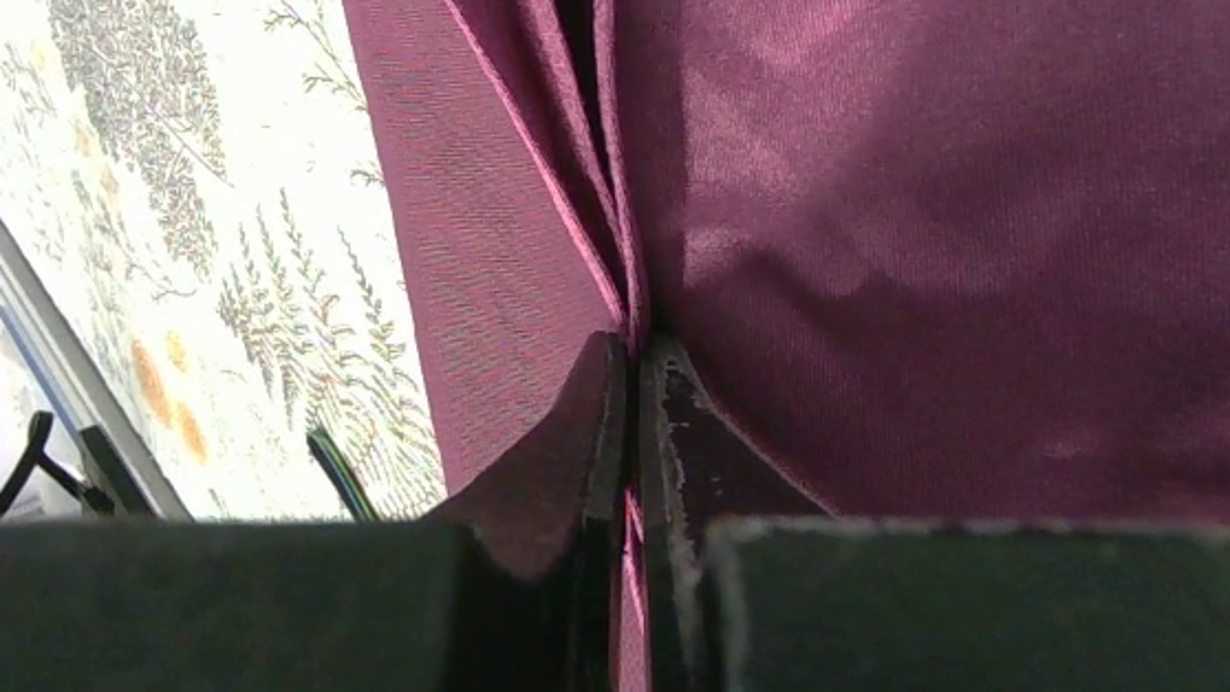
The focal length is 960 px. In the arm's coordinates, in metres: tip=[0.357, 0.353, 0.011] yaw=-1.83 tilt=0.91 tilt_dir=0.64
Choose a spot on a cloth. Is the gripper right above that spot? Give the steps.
Cloth: pixel (1050, 49)
Going straight down, the gripper lands at: (656, 343)
Offset right in the picture ≈ 0.056 m
Offset up in the picture ≈ 0.053 m
Picture right, in the arm's axes = (cos(yaw), sin(yaw)) = (cos(-1.83), sin(-1.83)) = (-0.256, -0.967)
Picture up, in the arm's axes = (-sin(yaw), cos(yaw)) = (0.967, -0.256)
Move = offset right × picture right + offset up × picture up = 0.056 × (-0.256, -0.967) + 0.053 × (0.967, -0.256) = (0.037, -0.068) m
New position = tip + move = (0.357, 0.353) + (0.037, -0.068) = (0.394, 0.285) m
Distance to move = √(0.037² + (-0.068)²) = 0.077 m
Lined up (within 0.02 m)? 0.077 ≥ 0.02, so no
